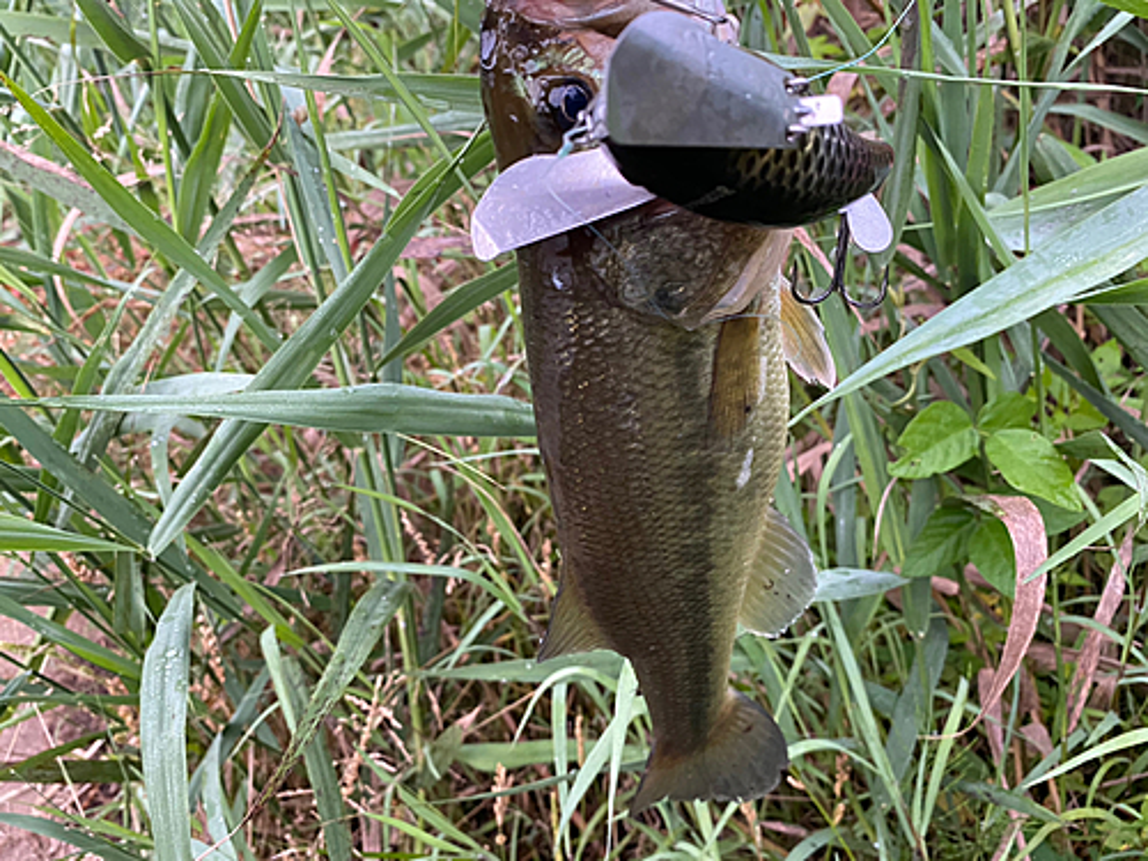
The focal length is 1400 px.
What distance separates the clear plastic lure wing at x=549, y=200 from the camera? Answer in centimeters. 34.8
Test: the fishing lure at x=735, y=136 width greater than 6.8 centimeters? no
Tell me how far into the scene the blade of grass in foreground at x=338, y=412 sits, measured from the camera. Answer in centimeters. 47.7
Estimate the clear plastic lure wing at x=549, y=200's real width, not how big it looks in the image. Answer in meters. 0.020
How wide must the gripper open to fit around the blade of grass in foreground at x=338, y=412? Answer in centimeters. 1.4
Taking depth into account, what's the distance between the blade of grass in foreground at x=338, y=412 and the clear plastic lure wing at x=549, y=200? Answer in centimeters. 15.7
